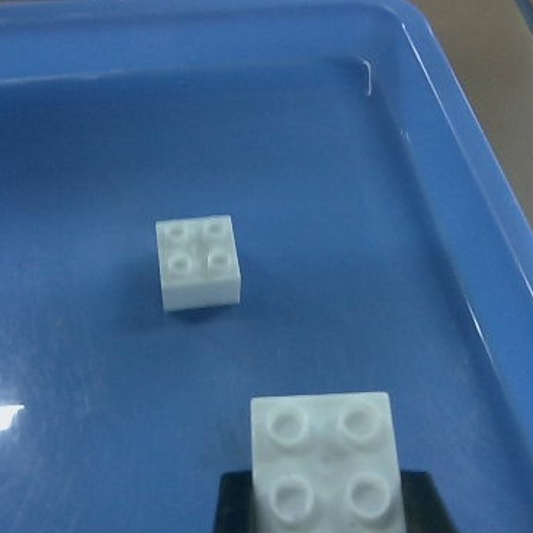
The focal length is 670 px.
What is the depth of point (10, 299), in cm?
27.9
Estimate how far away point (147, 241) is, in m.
0.300
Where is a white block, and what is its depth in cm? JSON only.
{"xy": [326, 461], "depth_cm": 14.3}
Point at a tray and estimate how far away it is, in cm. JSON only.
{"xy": [42, 430], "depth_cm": 24.8}
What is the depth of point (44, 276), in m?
0.286
